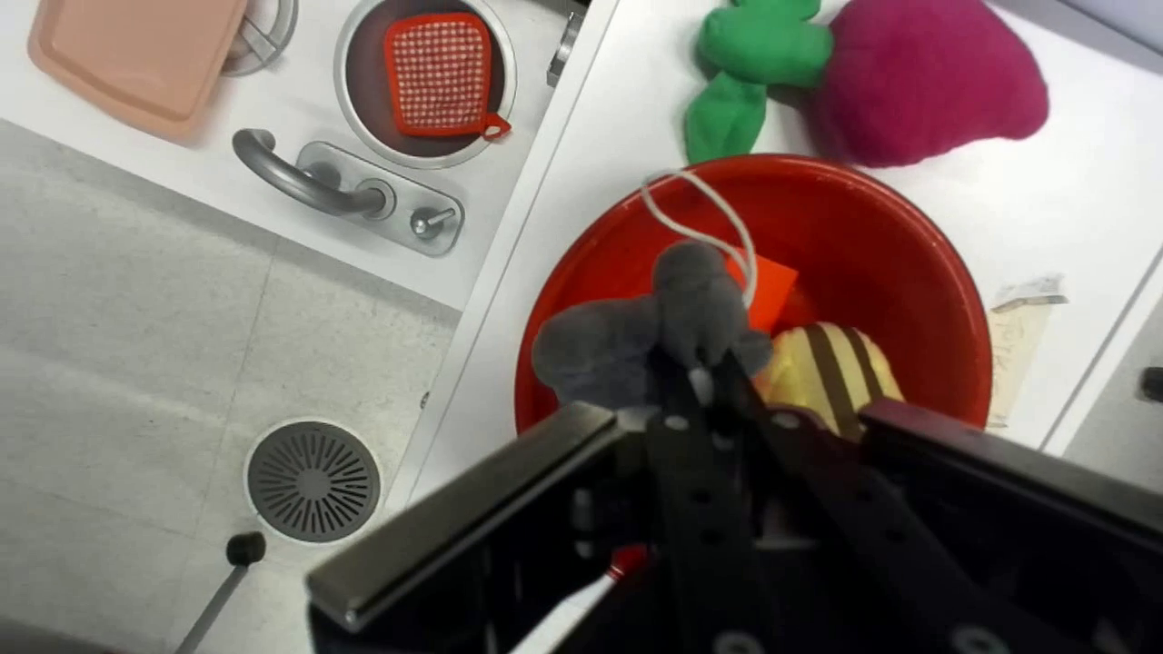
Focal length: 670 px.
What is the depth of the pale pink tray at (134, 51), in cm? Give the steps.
Real span ≈ 14.4 cm
Opposite edges: (43, 70), (220, 70)
Span in the image = 220 − 43 = 177 px
Distance = focal length × real span / span in the image = 670 × 14.4 / 177 = 54.5 cm
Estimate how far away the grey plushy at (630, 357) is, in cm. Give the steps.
Real span ≈ 5.3 cm
Opposite edges: (558, 399), (741, 294)
Span in the image = √((741 − 558)² + (399 − 294)²) = 211 px
Distance = focal length × real span / span in the image = 670 × 5.3 / 211 = 16.8 cm
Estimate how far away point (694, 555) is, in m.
0.085
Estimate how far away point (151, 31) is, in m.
0.565
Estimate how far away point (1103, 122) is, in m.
0.257
